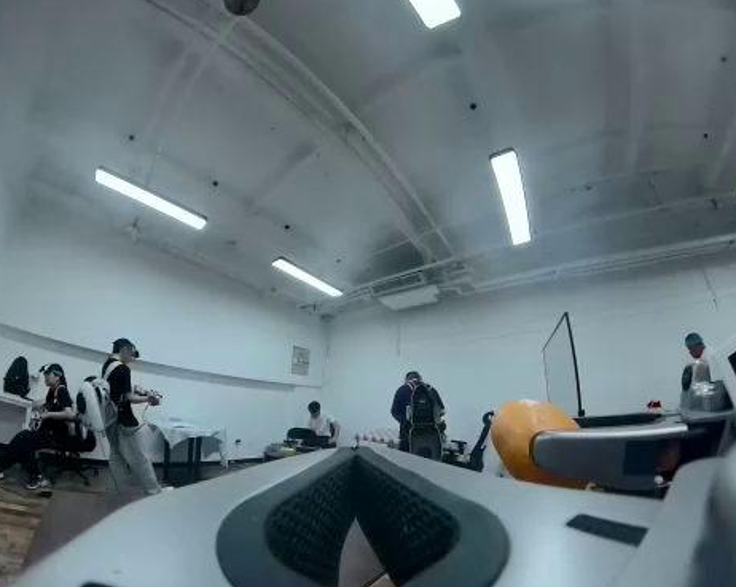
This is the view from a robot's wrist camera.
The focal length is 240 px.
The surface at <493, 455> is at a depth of 2.9 m.
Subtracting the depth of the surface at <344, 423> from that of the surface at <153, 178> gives -2.2 m.
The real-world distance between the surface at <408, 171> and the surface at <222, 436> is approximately 4.0 m.
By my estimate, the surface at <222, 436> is 2.5 m from the camera.
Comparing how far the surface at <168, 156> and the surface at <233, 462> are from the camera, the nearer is the surface at <168, 156>.
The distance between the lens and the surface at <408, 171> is 2.7 m.
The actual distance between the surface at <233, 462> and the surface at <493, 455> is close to 4.3 m.
